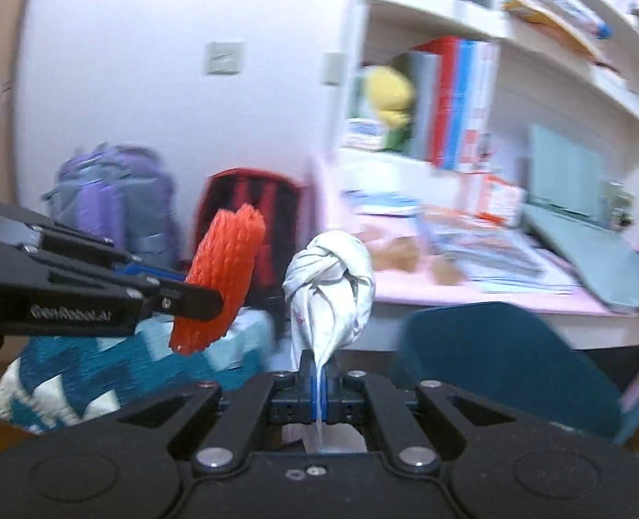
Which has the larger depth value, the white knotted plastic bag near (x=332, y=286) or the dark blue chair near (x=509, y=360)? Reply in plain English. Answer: Of the white knotted plastic bag near (x=332, y=286) and the dark blue chair near (x=509, y=360), the more distant from the viewpoint is the dark blue chair.
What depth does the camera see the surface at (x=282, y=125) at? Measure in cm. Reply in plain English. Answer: Seen from the camera, the surface at (x=282, y=125) lies at a depth of 81.9 cm.
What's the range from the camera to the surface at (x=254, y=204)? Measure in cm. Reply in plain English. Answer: In this image, the depth of the surface at (x=254, y=204) is roughly 82.7 cm.
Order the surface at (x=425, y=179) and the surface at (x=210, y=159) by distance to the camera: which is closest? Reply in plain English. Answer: In this photo, of the surface at (x=425, y=179) and the surface at (x=210, y=159), the one closer to the camera is the surface at (x=425, y=179).
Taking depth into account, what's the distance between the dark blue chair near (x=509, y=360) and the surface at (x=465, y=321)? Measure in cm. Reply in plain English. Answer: The straight-line distance between the dark blue chair near (x=509, y=360) and the surface at (x=465, y=321) is 9.9 cm.
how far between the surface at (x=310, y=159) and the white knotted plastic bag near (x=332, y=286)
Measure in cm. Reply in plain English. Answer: The segment joining the surface at (x=310, y=159) and the white knotted plastic bag near (x=332, y=286) has a length of 66.8 cm.
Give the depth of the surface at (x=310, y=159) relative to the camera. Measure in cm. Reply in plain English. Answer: Along the camera's viewing axis, the surface at (x=310, y=159) is 76.1 cm out.
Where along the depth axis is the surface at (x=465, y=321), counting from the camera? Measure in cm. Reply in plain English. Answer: By my estimate, the surface at (x=465, y=321) is 35.7 cm from the camera.
